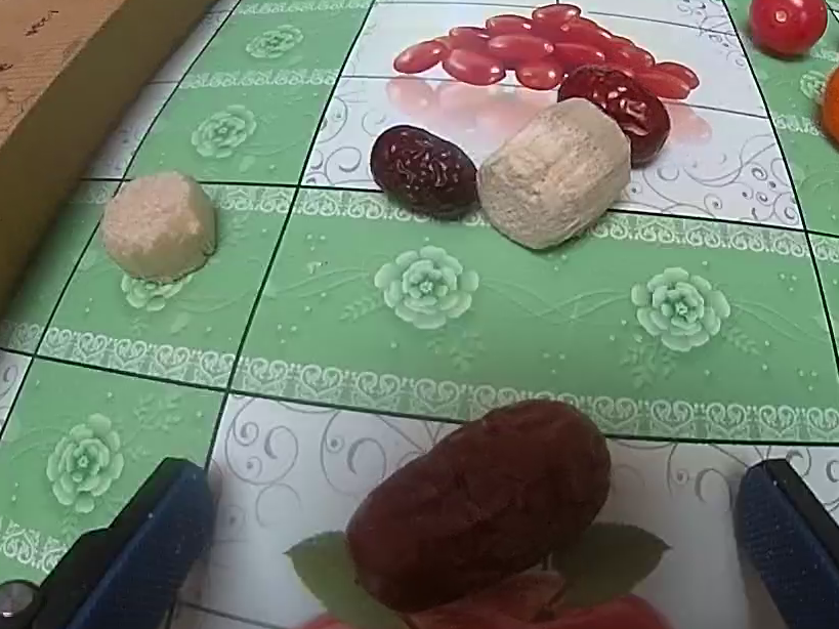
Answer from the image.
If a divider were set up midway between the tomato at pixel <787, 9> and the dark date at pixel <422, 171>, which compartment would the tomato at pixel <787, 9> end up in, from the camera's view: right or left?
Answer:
Right
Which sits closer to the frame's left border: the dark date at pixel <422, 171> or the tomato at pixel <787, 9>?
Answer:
The dark date
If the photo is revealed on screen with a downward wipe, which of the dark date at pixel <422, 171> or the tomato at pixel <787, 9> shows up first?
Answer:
The tomato
